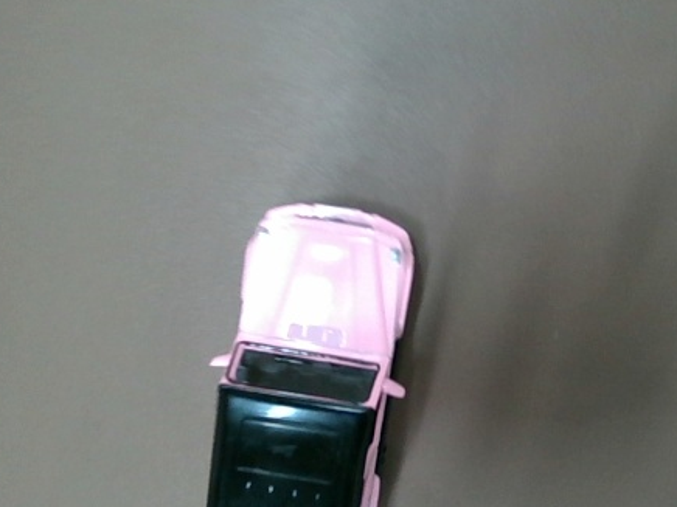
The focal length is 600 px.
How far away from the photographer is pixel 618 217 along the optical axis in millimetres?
189

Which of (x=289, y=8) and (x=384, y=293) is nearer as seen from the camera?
(x=384, y=293)

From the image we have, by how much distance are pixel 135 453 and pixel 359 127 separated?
14.0cm

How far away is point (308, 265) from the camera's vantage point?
179 millimetres

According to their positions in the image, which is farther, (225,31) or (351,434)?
(225,31)

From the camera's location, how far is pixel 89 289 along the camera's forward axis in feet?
0.718

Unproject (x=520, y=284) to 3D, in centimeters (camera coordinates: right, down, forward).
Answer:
(6.1, 1.0, 19.6)

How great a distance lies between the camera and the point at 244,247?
0.687 feet

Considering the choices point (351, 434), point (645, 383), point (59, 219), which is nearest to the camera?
point (351, 434)

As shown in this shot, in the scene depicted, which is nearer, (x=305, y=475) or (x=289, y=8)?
(x=305, y=475)

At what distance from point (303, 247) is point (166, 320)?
0.216 ft

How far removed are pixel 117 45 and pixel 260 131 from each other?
0.179 ft

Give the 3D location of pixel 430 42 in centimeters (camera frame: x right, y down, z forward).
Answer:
(3.0, -6.7, 19.5)

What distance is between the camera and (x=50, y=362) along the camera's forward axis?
8.79 inches

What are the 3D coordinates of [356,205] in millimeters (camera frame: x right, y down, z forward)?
(6, -16, 202)

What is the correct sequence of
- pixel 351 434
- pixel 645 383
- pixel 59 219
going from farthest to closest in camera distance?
pixel 59 219
pixel 645 383
pixel 351 434

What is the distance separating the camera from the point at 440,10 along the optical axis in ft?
0.635

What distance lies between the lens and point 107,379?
0.723ft

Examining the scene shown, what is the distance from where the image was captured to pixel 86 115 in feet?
0.703

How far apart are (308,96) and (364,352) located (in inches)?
3.39

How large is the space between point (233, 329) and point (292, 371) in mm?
52

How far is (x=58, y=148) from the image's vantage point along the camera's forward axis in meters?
0.217

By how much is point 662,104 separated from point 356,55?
99 mm
